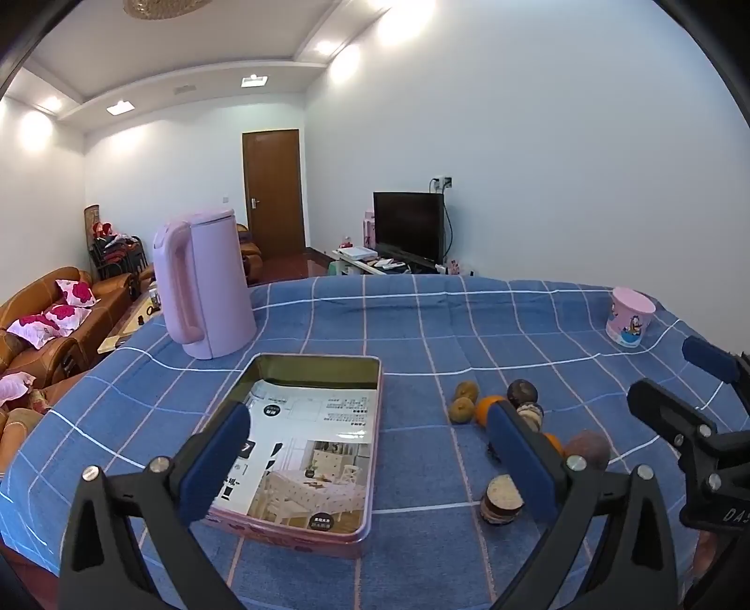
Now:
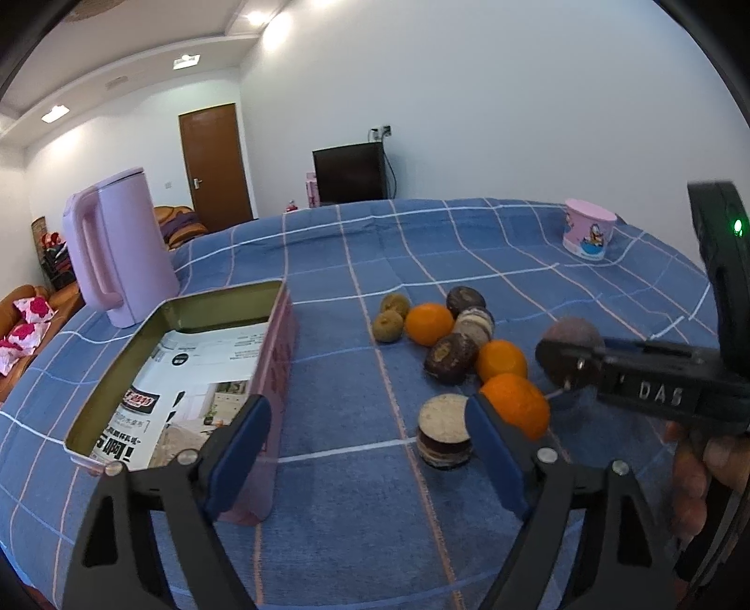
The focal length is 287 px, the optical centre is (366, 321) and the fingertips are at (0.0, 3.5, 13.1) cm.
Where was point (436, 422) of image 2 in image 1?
[500, 494]
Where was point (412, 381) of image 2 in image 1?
[478, 458]
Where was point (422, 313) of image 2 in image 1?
[489, 403]
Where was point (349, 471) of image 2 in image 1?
[431, 523]
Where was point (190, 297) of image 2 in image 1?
[290, 356]
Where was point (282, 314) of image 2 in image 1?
[381, 393]
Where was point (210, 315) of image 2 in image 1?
[302, 373]
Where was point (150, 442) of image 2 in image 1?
[250, 485]
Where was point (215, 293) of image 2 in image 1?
[315, 357]
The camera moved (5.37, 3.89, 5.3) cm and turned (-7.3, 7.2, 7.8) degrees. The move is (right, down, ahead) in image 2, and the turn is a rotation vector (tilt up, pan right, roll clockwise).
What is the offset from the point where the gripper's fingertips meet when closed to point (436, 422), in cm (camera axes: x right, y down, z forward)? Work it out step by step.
Match in image 1: (500, 494)
Lens distortion: too large to triangulate
Estimated depth ≈ 13.6 cm
Right of the camera ≈ 3.5 cm
Down from the camera ≈ 5.1 cm
Offset = (right, down, depth) - fingertips = (3.5, 5.1, 13.6) - (0.0, 3.5, 13.1) = (3.5, 1.6, 0.5) cm
Between the fingers? maybe
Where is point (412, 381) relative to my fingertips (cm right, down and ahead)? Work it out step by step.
Match in image 1: (478, 458)
Lens distortion: too large to triangulate
Estimated depth ≈ 19.9 cm
Right of the camera = (x - centre x) × depth / focal length = (412 - 366) × 19.9 / 287 = 3.2 cm
Down from the camera = (y - centre y) × depth / focal length = (381 - 321) × 19.9 / 287 = 4.2 cm
Offset = (right, down, depth) - fingertips = (3.2, 4.2, 19.9) - (0.0, 3.5, 13.1) = (3.2, 0.7, 6.8) cm
Between the fingers? no
